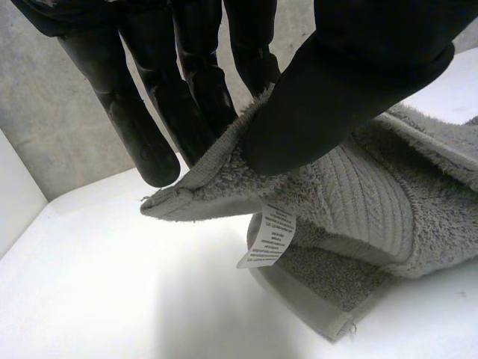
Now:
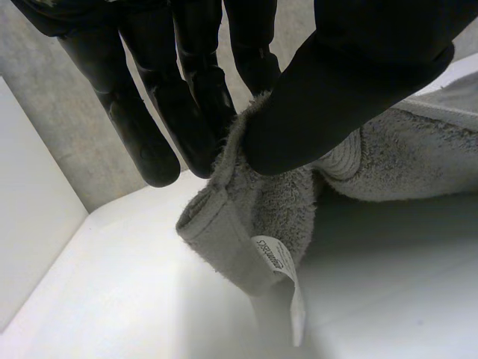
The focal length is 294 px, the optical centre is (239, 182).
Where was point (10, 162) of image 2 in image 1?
out of view
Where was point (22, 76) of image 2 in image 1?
out of view
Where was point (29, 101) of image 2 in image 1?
out of view
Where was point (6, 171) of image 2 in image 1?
out of view
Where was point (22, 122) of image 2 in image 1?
out of view
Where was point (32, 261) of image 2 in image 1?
out of view
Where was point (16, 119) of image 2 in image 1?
out of view
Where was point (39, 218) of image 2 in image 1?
out of view
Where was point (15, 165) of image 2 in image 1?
out of view
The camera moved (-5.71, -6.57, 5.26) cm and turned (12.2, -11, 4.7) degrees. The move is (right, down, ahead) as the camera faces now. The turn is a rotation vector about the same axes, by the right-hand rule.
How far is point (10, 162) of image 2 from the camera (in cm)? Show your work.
Same point in image 1: out of view, so can't triangulate
Estimated depth ~ 50.0 cm
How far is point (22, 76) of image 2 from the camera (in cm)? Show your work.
Same point in image 1: out of view, so can't triangulate
Estimated depth ~ 58.0 cm
